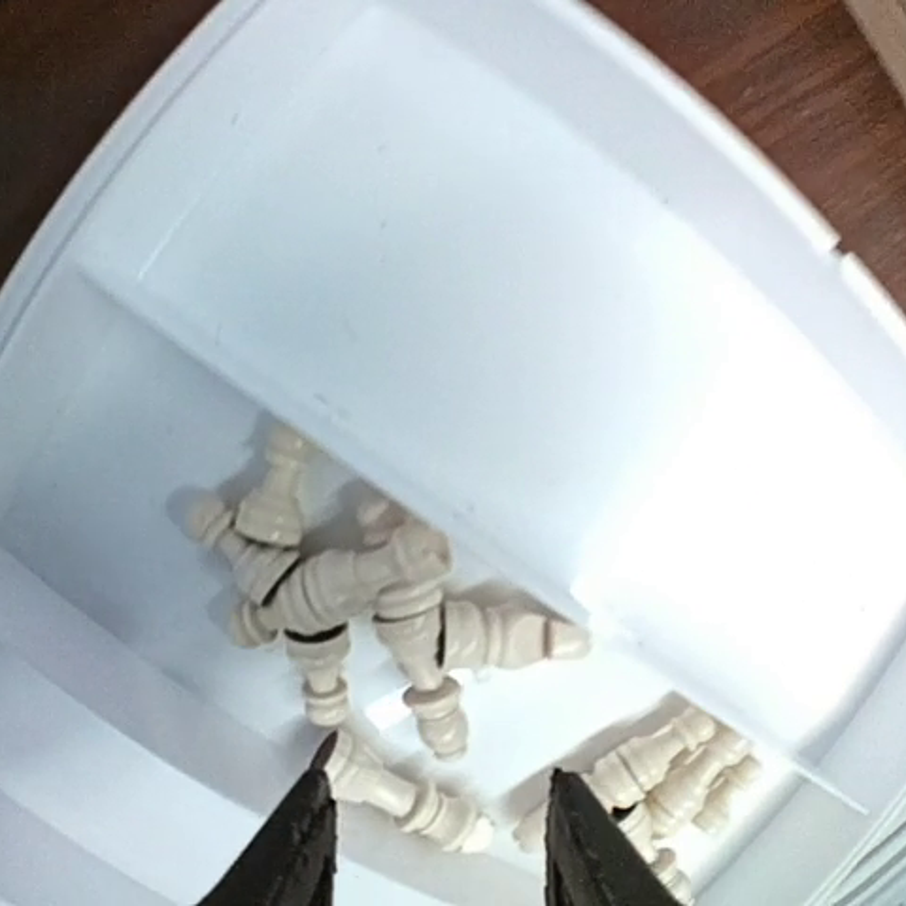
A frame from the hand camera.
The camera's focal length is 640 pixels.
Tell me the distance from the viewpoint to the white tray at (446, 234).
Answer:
14.6 centimetres
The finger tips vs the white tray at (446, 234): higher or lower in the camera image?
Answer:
lower
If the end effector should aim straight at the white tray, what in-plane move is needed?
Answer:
0.0 centimetres right, 7.8 centimetres up
